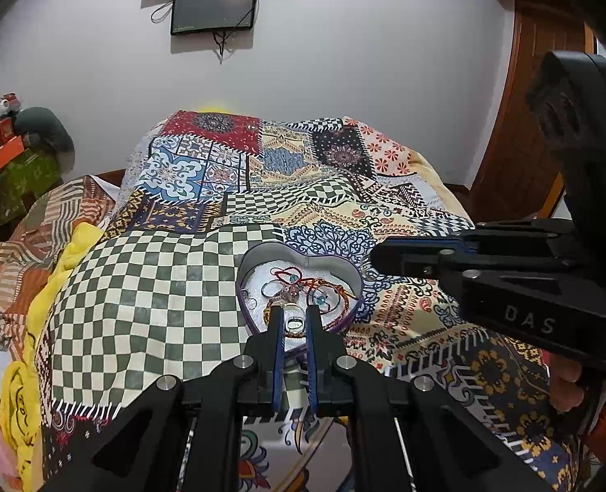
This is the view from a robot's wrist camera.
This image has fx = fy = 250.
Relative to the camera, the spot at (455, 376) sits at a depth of 140 mm.
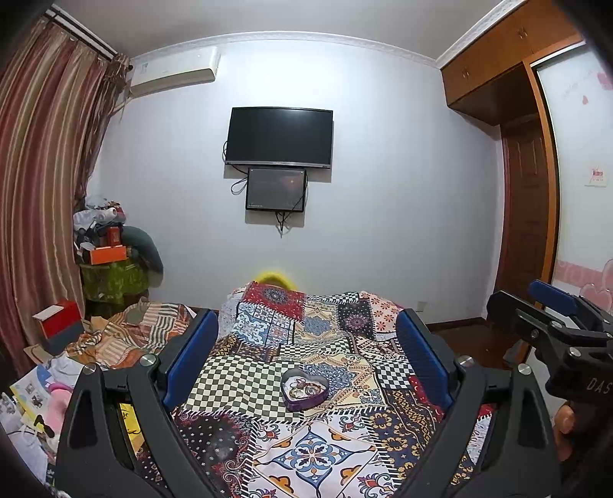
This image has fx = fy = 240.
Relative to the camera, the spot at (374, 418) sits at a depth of 323 mm.
